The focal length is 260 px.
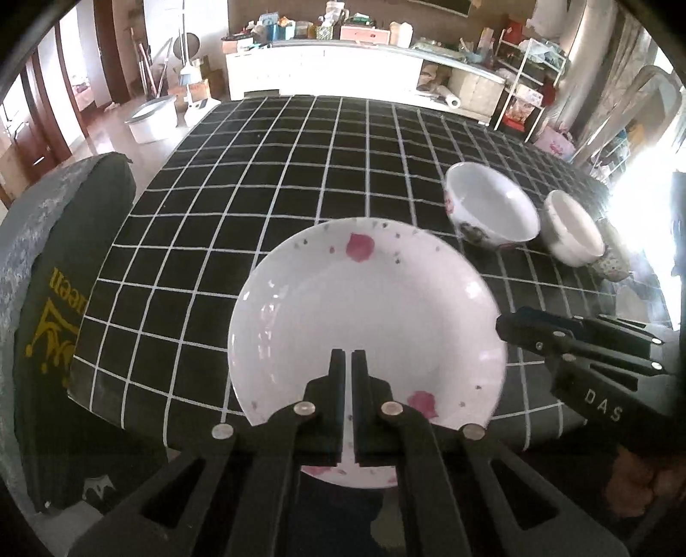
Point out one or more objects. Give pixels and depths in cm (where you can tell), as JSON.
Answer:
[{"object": "grey-green cushioned chair", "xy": [47, 279]}, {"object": "black checked table", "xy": [300, 172], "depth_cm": 30.0}]

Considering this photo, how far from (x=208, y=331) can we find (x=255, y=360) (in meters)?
0.067

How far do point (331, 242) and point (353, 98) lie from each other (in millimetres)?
427

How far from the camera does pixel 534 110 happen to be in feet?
3.855

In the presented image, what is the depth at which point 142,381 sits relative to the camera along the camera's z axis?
0.165m

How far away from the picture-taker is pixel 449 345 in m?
0.188

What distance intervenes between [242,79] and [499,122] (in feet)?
5.663

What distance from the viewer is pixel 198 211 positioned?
257 millimetres

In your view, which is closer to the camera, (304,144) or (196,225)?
(196,225)

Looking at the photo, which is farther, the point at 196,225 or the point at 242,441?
the point at 196,225

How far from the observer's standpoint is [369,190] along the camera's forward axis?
292 mm

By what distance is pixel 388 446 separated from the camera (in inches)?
2.66

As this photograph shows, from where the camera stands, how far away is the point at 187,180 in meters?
0.282

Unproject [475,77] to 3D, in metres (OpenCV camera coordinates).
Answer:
(0.830, -1.357, 1.144)

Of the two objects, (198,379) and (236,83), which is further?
(236,83)

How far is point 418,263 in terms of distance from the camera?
0.680ft

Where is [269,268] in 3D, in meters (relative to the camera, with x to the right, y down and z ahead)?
(-0.055, -0.013, 0.181)

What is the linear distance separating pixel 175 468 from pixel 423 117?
576mm
